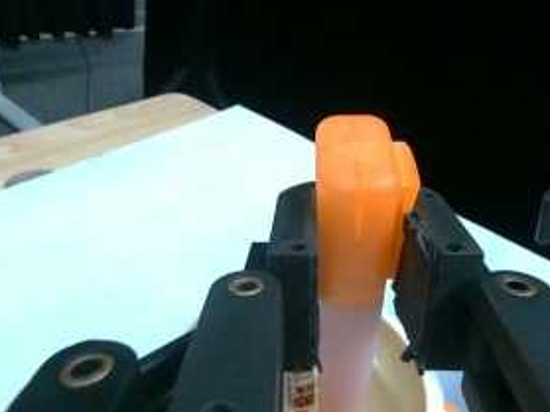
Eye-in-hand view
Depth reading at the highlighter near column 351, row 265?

3.7 inches

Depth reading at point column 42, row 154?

16.4 inches

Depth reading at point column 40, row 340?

9.8 inches

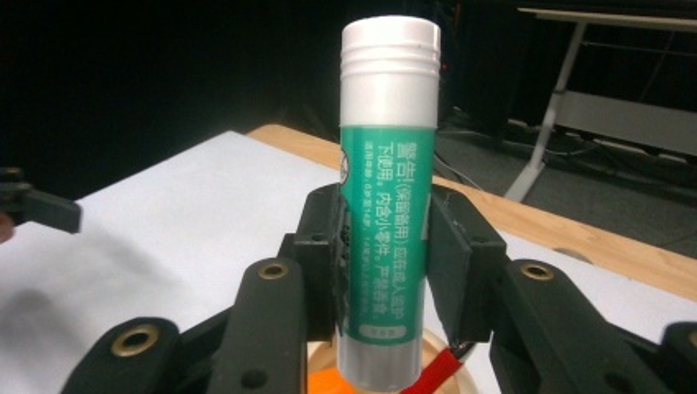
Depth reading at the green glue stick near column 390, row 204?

3.5 inches

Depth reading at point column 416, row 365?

3.9 inches

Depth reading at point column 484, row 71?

68.6 inches

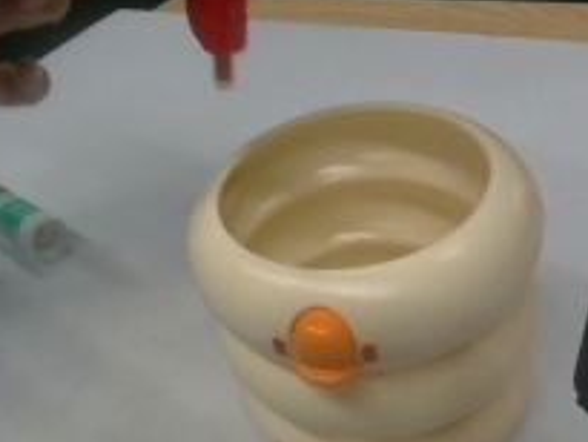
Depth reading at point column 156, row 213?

14.1 inches

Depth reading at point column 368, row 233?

9.4 inches

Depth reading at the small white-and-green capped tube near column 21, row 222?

13.3 inches

